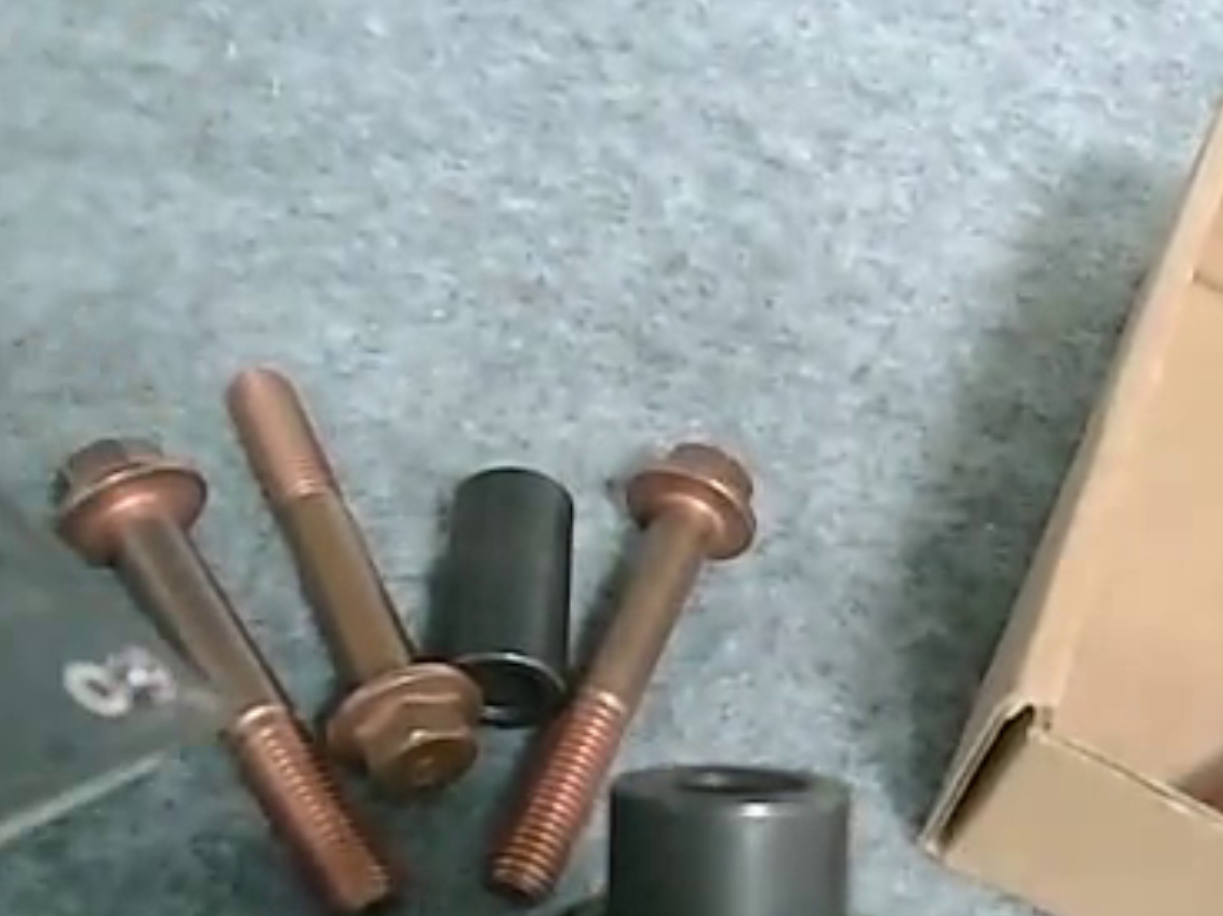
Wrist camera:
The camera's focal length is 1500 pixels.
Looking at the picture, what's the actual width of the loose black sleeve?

0.8 in

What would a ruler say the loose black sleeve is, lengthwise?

1.4 in

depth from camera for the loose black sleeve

7.9 in

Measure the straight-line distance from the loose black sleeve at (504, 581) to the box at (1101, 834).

3.4 in

